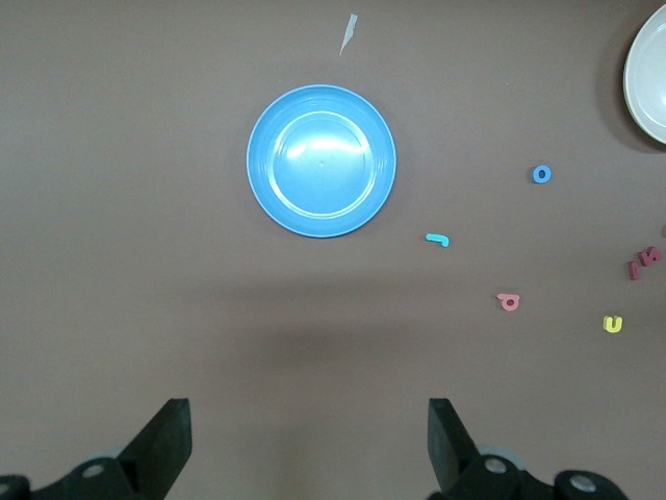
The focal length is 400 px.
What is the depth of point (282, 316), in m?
0.58
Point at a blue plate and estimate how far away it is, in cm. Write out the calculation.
Location: (319, 148)
Endpoints: (254, 127), (388, 194)
Span in pixels = sqrt((388 - 254)^2 + (194 - 127)^2) = 150 px
True span: about 19.7 cm
Depth = focal length * true span / span in pixels = 400 * 19.7 / 150 = 52.5 cm
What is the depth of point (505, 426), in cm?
61.6
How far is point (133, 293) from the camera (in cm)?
57.6
